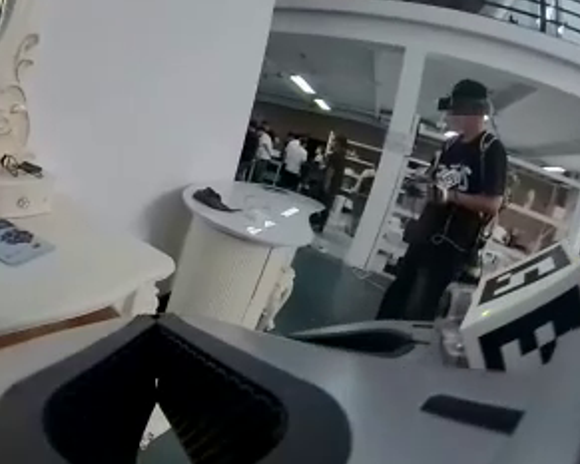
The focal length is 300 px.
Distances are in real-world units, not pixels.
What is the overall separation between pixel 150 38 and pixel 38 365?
3.285 ft

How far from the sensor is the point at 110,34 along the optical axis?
0.597 metres

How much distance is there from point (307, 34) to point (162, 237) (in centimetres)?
310.3

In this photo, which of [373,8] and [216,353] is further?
[373,8]

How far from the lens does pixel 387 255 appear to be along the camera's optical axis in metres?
3.522

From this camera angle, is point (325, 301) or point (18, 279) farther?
point (325, 301)

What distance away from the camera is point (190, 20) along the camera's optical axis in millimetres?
896

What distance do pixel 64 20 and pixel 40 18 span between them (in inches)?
2.69

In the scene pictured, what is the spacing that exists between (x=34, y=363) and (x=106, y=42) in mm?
864

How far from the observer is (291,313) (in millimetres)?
2239

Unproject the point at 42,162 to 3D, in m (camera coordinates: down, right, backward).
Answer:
(-0.160, -0.597, -0.557)

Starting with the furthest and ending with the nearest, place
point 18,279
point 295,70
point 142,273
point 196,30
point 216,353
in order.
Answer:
point 295,70 > point 196,30 > point 142,273 > point 18,279 > point 216,353

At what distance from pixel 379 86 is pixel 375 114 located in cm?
41.2

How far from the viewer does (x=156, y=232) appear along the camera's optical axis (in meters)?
1.231

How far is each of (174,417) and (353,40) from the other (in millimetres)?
3803

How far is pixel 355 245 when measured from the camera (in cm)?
351.1

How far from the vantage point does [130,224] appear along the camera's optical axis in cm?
102.3

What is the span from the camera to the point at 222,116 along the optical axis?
1396 mm

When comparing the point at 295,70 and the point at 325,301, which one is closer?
the point at 325,301

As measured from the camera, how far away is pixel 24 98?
438mm

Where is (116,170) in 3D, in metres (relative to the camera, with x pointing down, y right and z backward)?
(-0.191, -0.544, -0.841)

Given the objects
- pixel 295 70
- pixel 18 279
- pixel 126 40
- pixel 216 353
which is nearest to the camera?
pixel 216 353

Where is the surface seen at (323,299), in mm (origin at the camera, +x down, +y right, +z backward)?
(556, 289, -2673)
